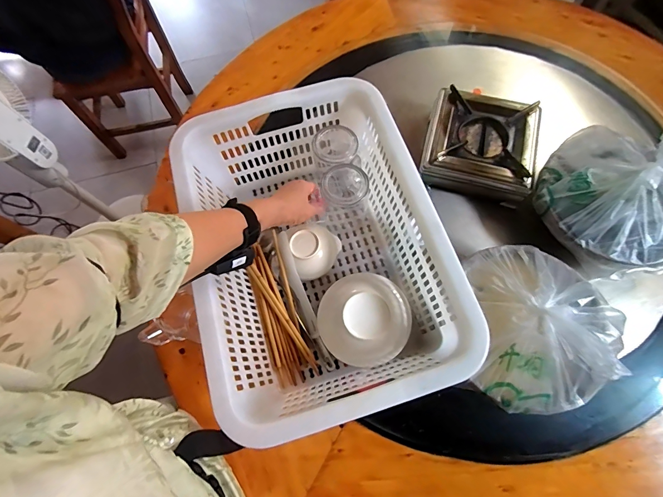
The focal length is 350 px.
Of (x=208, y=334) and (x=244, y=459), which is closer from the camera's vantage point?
(x=208, y=334)

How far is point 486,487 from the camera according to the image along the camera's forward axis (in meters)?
0.56

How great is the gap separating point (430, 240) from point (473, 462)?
38.2 cm

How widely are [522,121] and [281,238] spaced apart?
524 millimetres

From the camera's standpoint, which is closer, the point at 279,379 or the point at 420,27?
the point at 279,379

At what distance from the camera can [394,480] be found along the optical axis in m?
0.57

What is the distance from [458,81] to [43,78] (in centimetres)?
217.5

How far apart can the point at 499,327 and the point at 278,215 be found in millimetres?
357

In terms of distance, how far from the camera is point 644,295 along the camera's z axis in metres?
0.64

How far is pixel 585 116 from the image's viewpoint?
78.4cm

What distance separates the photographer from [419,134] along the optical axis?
0.80m

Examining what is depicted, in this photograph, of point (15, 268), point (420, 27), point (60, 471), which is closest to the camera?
point (60, 471)

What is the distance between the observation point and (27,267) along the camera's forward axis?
0.23 meters

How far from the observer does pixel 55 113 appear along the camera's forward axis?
5.812 ft

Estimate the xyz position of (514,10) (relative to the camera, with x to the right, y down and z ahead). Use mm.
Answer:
(502, -653, 955)

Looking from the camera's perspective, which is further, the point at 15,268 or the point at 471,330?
the point at 471,330

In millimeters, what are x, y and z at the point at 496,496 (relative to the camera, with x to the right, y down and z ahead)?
(264, 397, 558)

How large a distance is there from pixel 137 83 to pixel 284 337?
1281 mm

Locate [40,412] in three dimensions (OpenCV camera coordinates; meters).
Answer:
(-0.168, 0.095, 0.201)

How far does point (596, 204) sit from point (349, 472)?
0.61m

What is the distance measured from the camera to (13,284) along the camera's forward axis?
21.5cm

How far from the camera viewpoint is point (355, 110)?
2.093ft

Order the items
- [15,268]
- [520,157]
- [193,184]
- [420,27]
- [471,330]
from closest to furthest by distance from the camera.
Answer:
[15,268] → [471,330] → [193,184] → [520,157] → [420,27]
